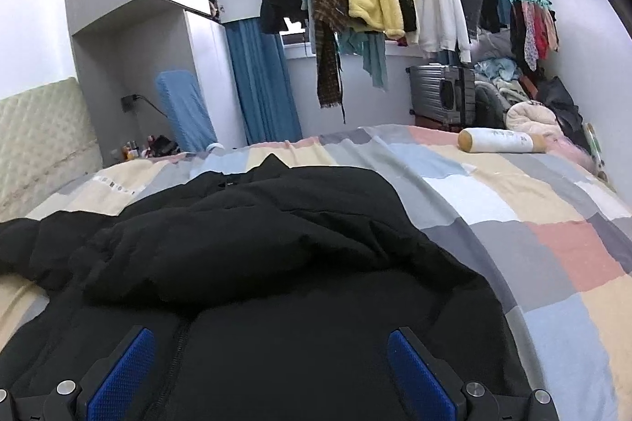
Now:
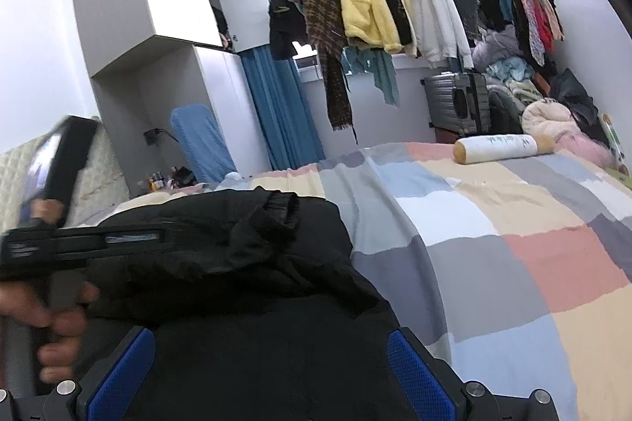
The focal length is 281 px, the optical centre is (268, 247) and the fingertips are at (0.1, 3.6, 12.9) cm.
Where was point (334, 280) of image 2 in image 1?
[416, 256]
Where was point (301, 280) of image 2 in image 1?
[382, 254]
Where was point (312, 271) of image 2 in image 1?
[391, 245]
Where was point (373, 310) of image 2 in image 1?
[467, 287]
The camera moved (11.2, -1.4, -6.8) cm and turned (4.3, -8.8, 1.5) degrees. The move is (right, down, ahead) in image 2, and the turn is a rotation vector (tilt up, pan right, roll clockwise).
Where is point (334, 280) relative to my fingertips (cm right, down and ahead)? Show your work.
Match in image 1: (416, 256)
Lens distortion: too large to triangulate
Depth by eye ≈ 28.4 cm
Right of the camera ≈ 6.9 cm
Down from the camera ≈ 3.5 cm
From the fingertips = (right, down, depth) − fingertips = (6.9, 3.5, 28.4) − (0.1, 3.6, 12.9) = (6.8, -0.1, 15.5) cm
Between the fingers? no
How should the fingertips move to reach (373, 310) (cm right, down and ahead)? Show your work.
Match in image 1: (467, 287)
Lens distortion: too large to triangulate
Depth by eye ≈ 24.0 cm
Right of the camera ≈ 9.6 cm
Down from the camera ≈ 5.8 cm
From the fingertips = (right, down, depth) − fingertips = (9.6, 5.8, 24.0) − (0.1, 3.6, 12.9) = (9.5, 2.2, 11.1) cm
Between the fingers? no
